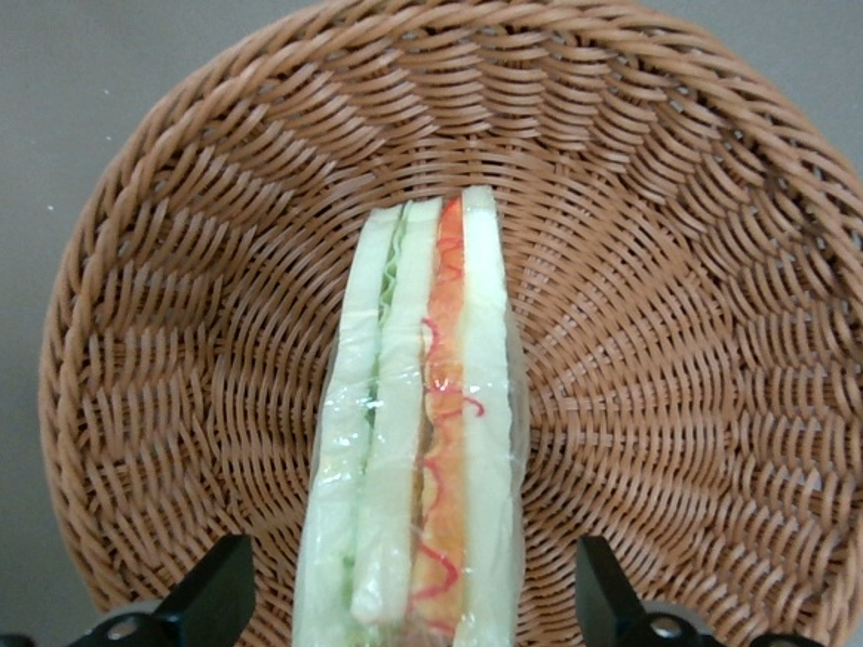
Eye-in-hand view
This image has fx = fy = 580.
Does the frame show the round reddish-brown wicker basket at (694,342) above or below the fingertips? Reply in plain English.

In the frame, the round reddish-brown wicker basket at (694,342) is above the fingertips.

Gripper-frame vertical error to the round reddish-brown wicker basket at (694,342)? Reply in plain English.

In the gripper's frame, the round reddish-brown wicker basket at (694,342) sits relative to its pointing line, up or down, at 50 mm up.

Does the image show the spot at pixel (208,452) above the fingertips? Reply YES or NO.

YES.

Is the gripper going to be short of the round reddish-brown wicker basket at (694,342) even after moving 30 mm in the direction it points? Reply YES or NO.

YES

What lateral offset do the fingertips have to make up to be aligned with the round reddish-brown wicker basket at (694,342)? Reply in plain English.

Centering the tool tip on the round reddish-brown wicker basket at (694,342) calls for a sideways translation of 103 mm to the right.

